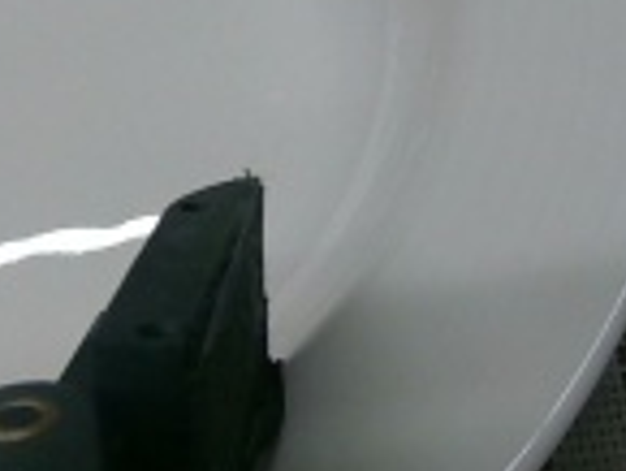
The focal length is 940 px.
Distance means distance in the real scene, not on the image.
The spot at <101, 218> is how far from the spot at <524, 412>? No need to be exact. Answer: 92 mm
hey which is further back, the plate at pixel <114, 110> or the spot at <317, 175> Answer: The plate at pixel <114, 110>
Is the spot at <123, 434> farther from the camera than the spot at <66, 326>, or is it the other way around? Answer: The spot at <66, 326>
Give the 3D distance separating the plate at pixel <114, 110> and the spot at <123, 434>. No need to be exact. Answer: 103 mm
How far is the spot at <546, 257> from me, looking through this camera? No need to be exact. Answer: 84 mm
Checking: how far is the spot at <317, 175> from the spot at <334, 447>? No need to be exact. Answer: 58 mm
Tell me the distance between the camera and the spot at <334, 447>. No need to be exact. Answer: 83 mm
